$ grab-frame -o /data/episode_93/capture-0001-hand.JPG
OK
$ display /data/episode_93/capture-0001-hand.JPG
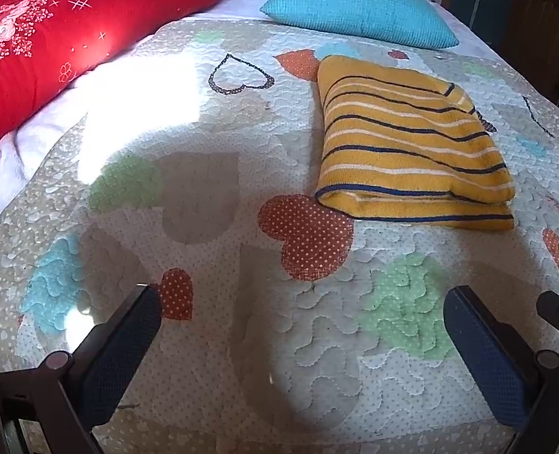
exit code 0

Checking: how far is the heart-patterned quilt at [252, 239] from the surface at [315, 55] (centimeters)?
It's about 41.5 centimeters.
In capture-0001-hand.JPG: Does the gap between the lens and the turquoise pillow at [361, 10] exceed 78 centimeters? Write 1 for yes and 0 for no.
0
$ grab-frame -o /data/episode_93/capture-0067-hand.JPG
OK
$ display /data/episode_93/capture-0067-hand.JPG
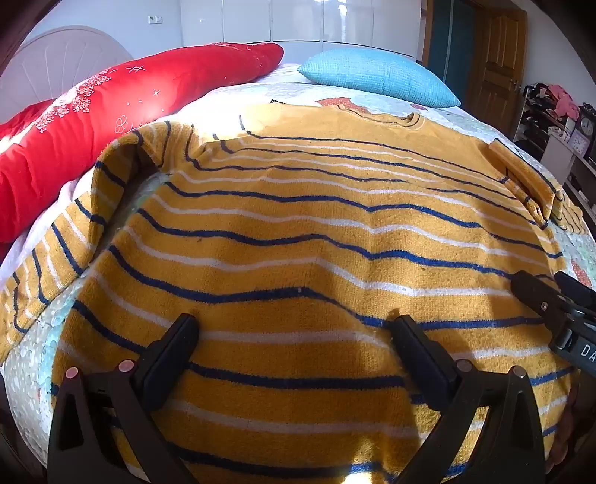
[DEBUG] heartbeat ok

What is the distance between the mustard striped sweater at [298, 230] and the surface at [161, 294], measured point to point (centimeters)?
Close to 8.6 centimeters.
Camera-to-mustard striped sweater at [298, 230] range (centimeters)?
It's about 13.5 centimeters away.
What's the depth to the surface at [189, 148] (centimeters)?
20.3 centimeters.
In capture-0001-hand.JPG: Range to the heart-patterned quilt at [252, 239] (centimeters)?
Its depth is about 28.5 centimeters.
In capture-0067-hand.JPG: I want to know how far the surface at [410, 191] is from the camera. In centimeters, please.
It's about 16.2 centimeters away.
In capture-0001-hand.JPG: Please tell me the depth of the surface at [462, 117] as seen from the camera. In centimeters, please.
Maybe 32.0 centimeters.
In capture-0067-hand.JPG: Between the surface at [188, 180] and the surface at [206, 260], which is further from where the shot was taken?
My answer is the surface at [188, 180].
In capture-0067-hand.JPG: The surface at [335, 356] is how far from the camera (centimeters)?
The surface at [335, 356] sits about 8.3 centimeters away.
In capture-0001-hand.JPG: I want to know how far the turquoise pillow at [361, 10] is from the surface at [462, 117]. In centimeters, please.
Somewhere around 41.0 centimeters.
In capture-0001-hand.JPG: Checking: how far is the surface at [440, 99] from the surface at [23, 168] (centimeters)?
Close to 52.8 centimeters.
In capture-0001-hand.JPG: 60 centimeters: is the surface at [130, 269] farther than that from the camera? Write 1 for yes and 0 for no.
0
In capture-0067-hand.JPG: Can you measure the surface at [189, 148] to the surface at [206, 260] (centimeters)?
Roughly 15.2 centimeters in a straight line.
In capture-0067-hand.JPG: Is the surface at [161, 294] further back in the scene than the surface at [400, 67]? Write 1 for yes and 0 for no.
0
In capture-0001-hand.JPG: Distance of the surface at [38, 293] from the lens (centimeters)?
Estimated at 22.0 centimeters.
